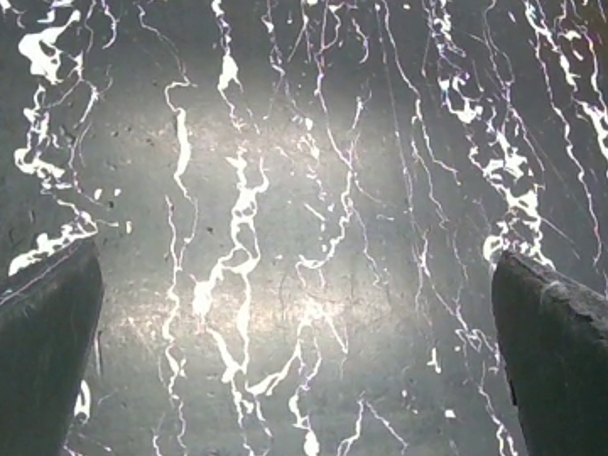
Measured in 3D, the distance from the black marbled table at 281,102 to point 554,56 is 10 inches.
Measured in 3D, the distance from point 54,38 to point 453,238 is 12 inches.
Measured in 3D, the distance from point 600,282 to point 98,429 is 15 inches.
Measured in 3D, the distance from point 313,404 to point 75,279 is 12 inches.
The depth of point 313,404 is 16 inches.
